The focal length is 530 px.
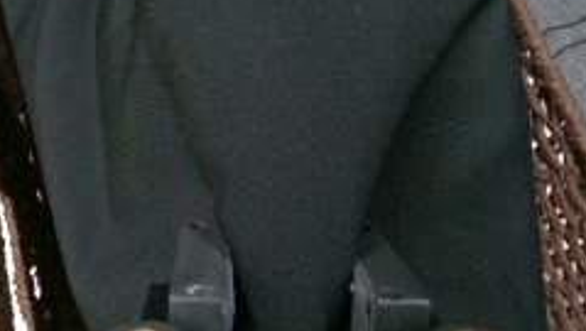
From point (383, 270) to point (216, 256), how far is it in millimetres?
27

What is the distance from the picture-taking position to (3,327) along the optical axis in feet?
0.599

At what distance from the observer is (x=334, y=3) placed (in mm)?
91

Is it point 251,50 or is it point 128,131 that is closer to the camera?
point 251,50

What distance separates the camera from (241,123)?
8.9cm

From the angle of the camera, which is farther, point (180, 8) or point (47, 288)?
point (47, 288)

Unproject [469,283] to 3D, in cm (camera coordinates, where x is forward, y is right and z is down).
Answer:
(12.7, 4.0, 2.7)

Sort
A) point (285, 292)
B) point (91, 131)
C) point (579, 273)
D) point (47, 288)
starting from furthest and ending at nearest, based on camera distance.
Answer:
point (579, 273) → point (47, 288) → point (91, 131) → point (285, 292)

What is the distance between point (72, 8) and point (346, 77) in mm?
120

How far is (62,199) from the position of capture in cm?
15.2

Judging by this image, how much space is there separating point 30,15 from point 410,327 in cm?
16.8

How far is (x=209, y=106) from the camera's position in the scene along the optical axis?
8.9 centimetres

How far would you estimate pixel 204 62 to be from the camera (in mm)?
89

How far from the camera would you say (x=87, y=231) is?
0.143 metres

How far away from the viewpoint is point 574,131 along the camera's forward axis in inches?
9.87

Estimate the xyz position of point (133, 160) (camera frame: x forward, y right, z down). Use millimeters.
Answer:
(138, -42, -1)

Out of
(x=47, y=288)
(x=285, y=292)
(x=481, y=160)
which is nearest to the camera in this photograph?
(x=285, y=292)

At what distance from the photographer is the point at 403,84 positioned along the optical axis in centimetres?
9.3

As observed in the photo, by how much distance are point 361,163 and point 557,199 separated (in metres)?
0.210

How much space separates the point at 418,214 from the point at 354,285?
4.7cm

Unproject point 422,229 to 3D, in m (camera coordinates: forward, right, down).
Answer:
(0.127, 0.030, 0.015)

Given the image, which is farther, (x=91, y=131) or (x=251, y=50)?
(x=91, y=131)

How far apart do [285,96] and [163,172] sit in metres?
0.056
